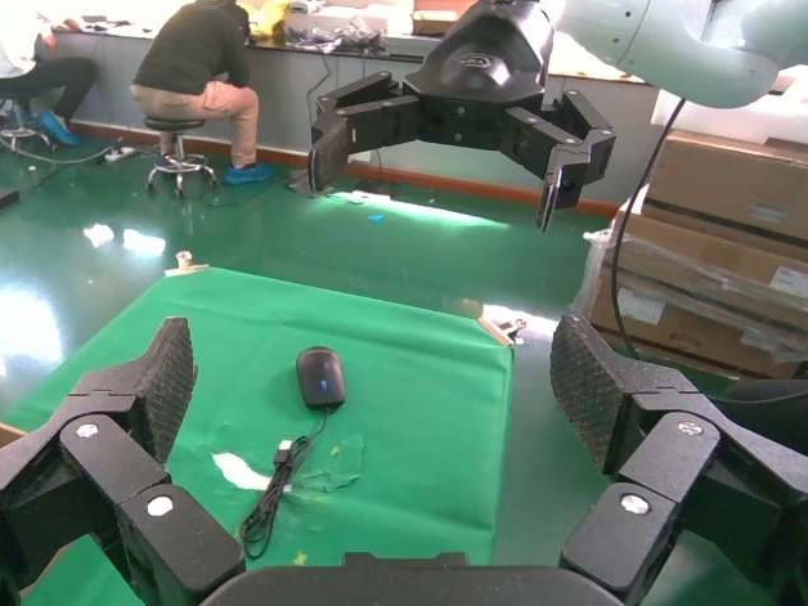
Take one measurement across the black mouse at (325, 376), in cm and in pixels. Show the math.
Actual size: about 6.1 cm
Opposite edges: (299, 381), (343, 374)
Apparent size = sqrt((343 - 299)^2 + (381 - 374)^2) = 45 px
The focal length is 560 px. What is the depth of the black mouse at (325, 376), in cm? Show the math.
Depth = focal length * actual size / apparent size = 560 * 6.1 / 45 = 75.9 cm
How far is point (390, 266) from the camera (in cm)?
301.6
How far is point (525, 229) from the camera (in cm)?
343.7
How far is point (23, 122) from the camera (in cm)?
460.2
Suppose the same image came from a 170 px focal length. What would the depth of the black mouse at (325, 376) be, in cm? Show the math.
Depth = focal length * actual size / apparent size = 170 * 6.1 / 45 = 23.0 cm
